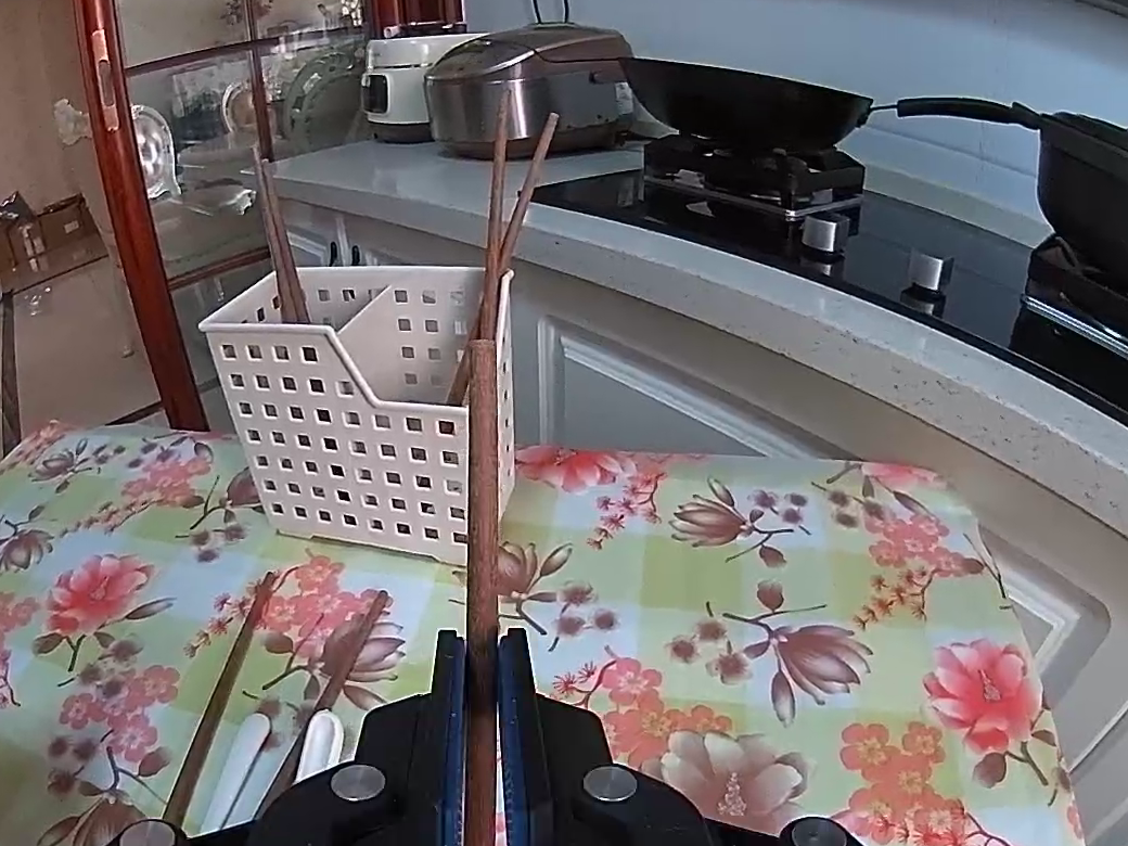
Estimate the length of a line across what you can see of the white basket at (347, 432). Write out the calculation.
Actual size ~ 15.8 cm
Opposite edges: (327, 536), (342, 267)
Apparent size = sqrt((342 - 327)**2 + (536 - 267)**2) = 269 px
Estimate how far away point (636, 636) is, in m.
0.33
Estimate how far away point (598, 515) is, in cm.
40.4
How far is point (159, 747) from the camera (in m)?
0.29
